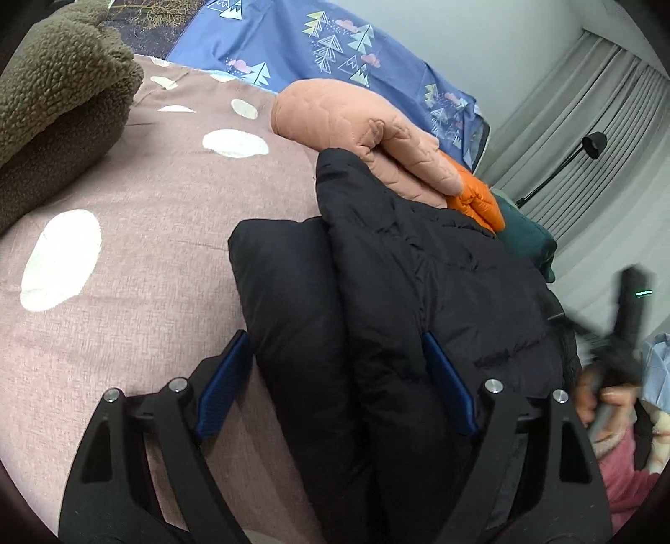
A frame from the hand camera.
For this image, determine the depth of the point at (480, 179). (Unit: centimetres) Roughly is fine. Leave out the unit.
141

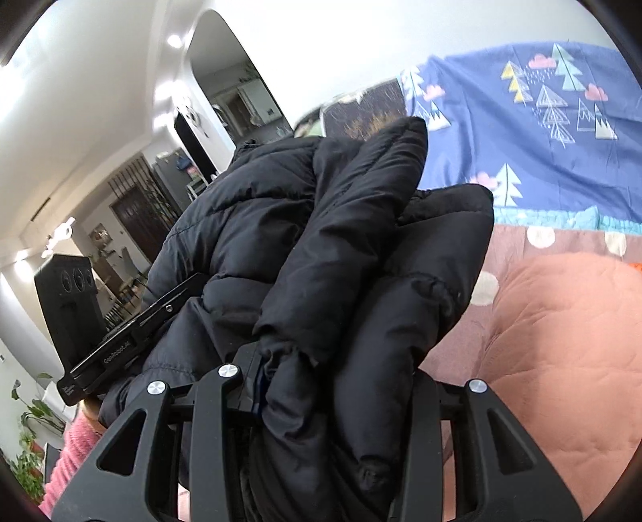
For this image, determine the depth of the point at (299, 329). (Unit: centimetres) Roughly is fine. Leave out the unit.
8

